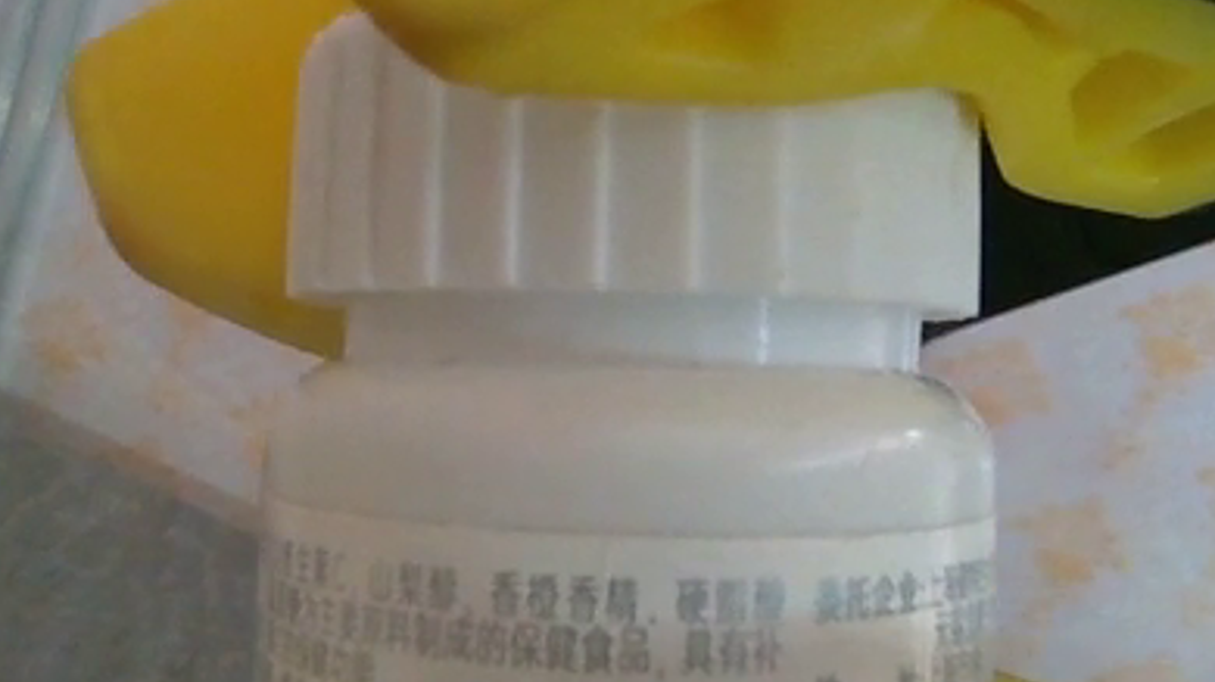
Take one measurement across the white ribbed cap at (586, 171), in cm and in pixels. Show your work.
True size: about 3.9 cm
Endpoints: (293, 156), (978, 193)
Size in the image = sqrt((978 - 293)^2 + (193 - 156)^2) = 686 px
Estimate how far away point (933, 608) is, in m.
0.064
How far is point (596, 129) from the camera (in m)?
0.061
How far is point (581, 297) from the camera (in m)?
0.061
